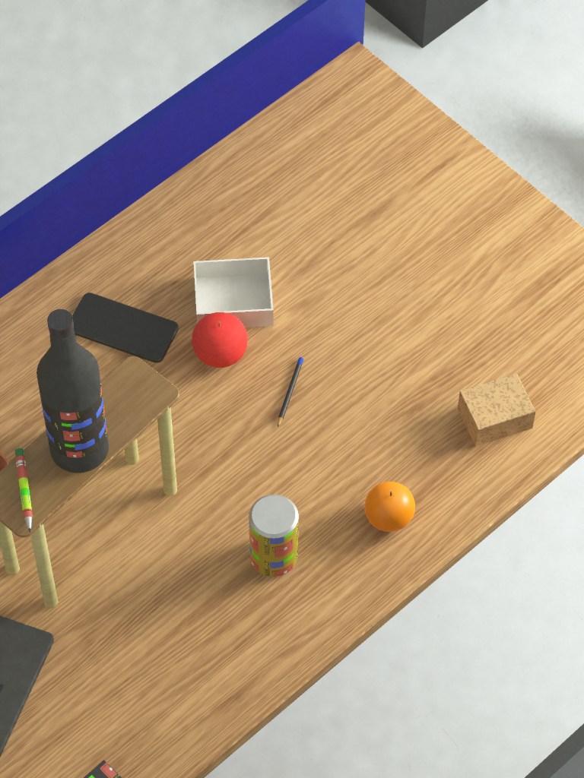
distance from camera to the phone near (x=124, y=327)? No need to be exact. 3.3 metres
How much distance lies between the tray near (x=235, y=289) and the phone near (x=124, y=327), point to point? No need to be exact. 0.2 metres
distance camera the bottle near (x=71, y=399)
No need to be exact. 2.7 metres
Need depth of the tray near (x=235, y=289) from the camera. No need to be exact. 3.3 metres
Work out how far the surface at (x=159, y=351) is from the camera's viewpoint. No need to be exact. 3.2 metres
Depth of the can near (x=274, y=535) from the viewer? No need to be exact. 2.9 metres
